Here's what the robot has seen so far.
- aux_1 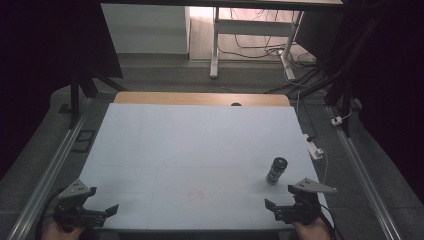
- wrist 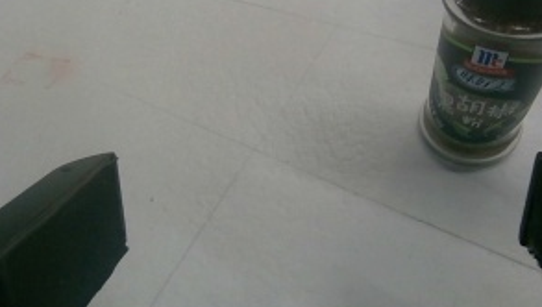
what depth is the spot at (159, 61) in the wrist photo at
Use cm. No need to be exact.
25 cm
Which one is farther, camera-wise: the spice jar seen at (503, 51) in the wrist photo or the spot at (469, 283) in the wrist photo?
The spot at (469, 283) in the wrist photo
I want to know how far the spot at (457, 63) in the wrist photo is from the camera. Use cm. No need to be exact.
13 cm
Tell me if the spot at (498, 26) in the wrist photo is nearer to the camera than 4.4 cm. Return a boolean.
False
